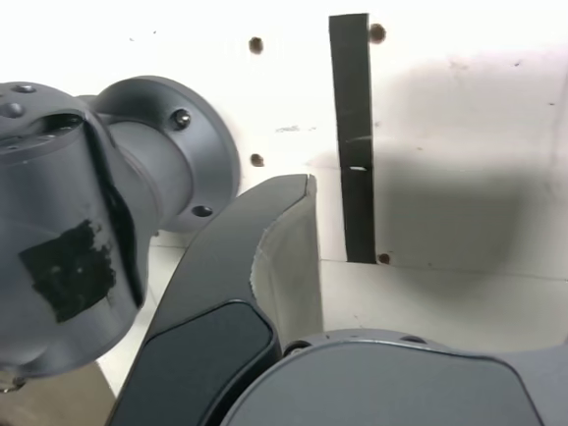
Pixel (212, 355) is 6.7 inches above the tabletop.
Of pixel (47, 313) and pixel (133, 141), pixel (47, 313) is higher.
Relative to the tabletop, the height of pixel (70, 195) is 4.1 inches.
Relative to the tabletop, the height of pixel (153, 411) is 7.1 inches.
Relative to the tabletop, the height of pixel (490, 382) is 6.7 inches.
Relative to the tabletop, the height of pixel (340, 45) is 0.0 inches.
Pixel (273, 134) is 0.0 inches above the tabletop.
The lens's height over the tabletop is 8.2 inches.
